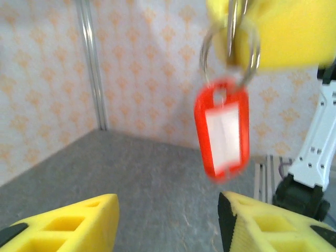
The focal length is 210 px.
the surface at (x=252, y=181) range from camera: 621 millimeters
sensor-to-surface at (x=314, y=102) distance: 626 millimeters
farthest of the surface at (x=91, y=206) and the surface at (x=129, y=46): The surface at (x=129, y=46)
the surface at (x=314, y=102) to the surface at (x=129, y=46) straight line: 662 millimeters
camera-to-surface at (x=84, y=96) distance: 883 millimeters
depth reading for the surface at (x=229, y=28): 69 millimeters
